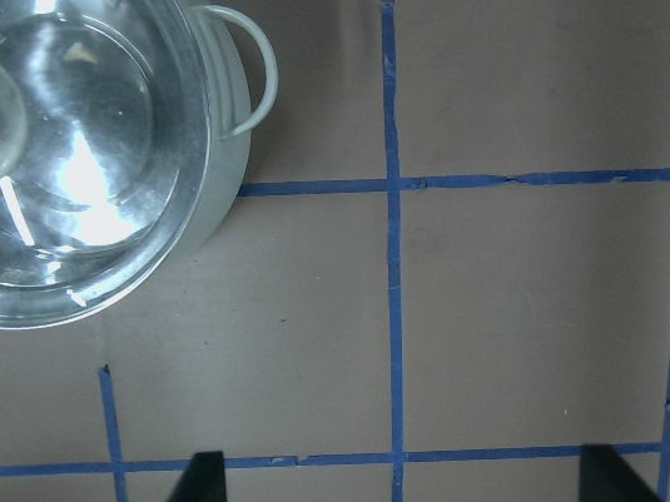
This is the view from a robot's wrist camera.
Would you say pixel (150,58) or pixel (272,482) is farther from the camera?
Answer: Pixel (272,482).
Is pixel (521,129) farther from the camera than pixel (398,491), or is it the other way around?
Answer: Pixel (398,491).
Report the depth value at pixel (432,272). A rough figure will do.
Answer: 470 mm.
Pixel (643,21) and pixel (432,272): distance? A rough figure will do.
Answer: 245 mm.
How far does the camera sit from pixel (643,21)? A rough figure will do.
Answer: 425 mm.
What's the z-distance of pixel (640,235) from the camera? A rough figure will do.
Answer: 460 mm.
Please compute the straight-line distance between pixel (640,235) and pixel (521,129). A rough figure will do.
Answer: 131 mm.
